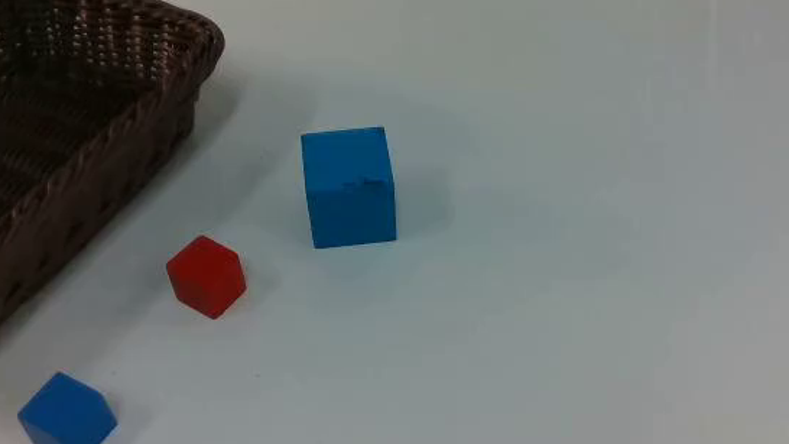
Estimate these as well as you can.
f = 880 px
Q: Give your best guess for how wide the red block at (205, 272) is.
Options: 8 millimetres | 39 millimetres | 18 millimetres | 84 millimetres
A: 39 millimetres
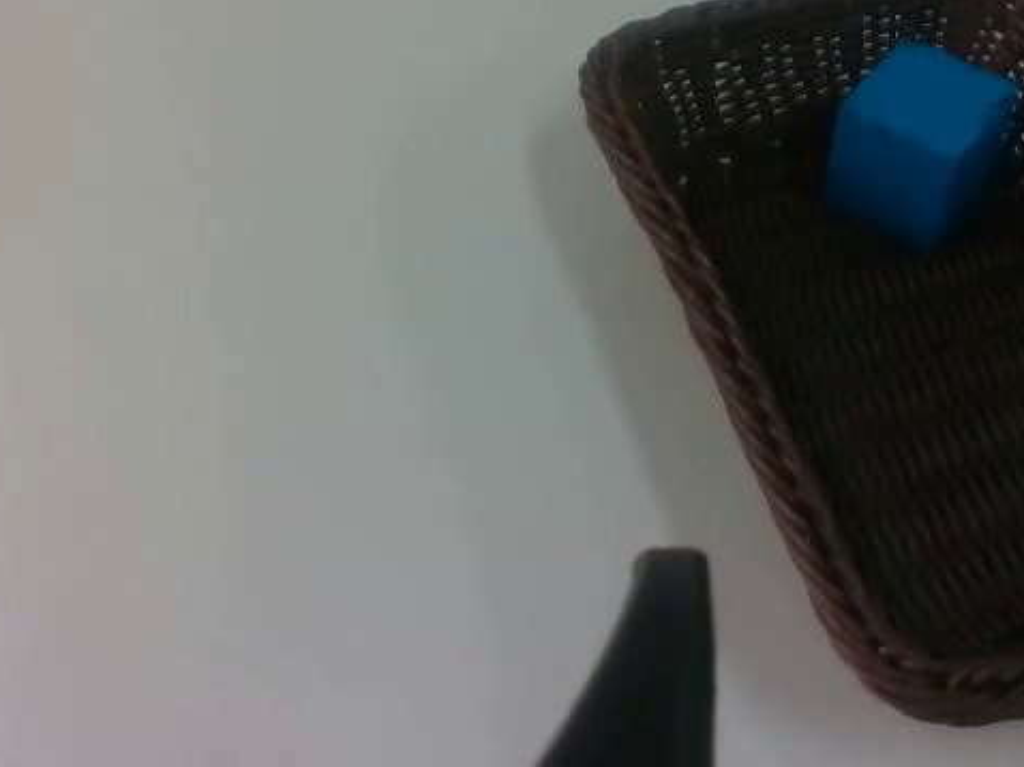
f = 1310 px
Q: Give your best guess for how wide the small blue block is.
Options: 32 millimetres | 64 millimetres
A: 64 millimetres
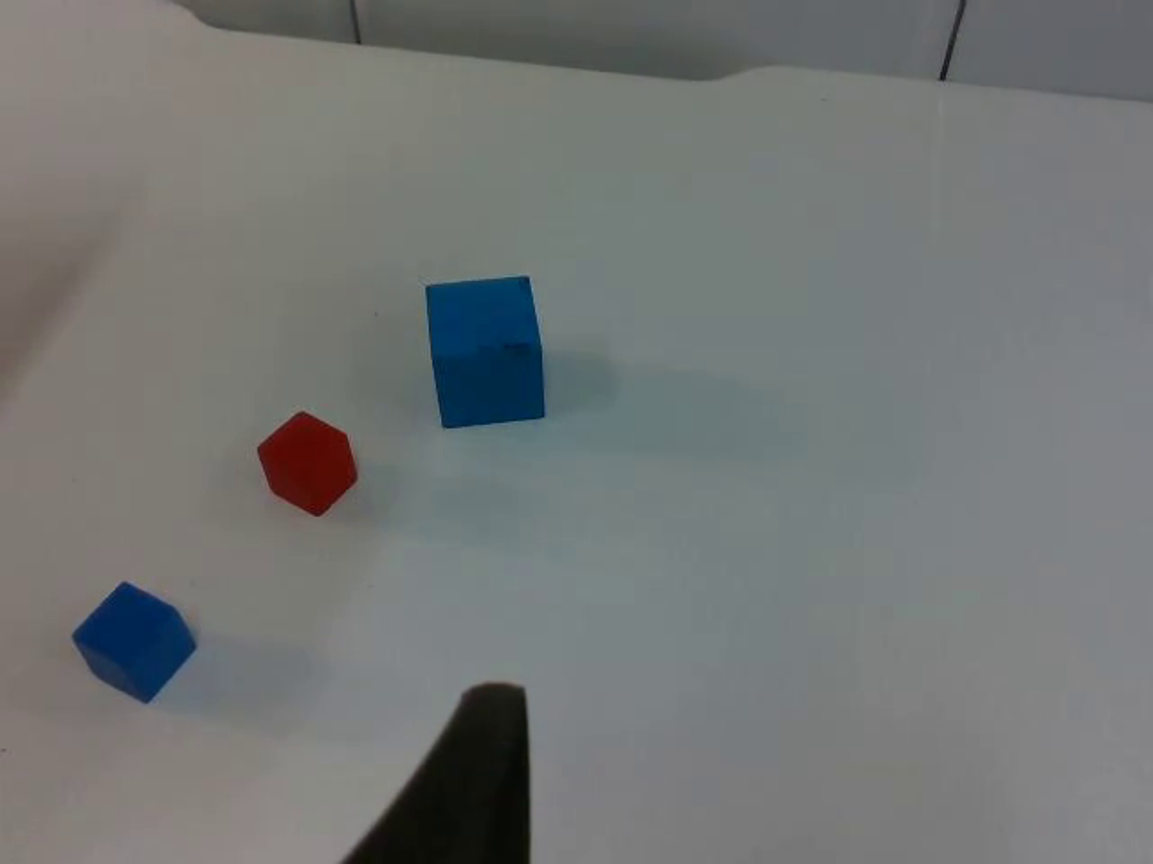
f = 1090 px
Q: Give your best guess for how wide the blue cube at (481, 323) is.
Options: 69 millimetres | 22 millimetres | 47 millimetres | 32 millimetres
A: 47 millimetres
